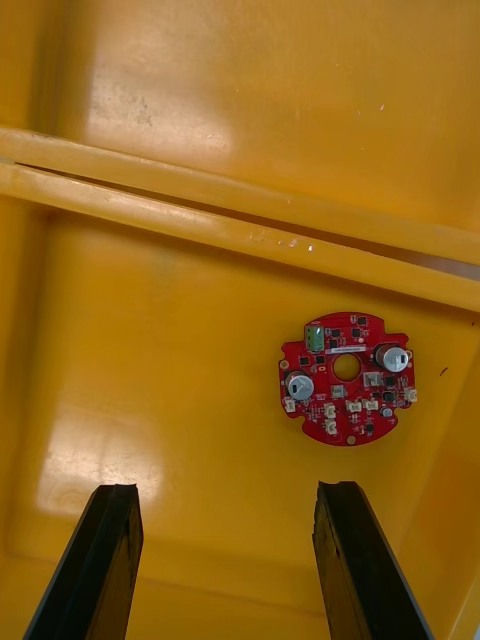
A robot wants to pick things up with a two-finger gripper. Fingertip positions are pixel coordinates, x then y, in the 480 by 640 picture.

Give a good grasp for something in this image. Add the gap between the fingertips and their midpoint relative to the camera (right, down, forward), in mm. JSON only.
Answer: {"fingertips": [[296, 433], [419, 394]], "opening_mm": 90, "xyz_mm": [89, 73, 275]}

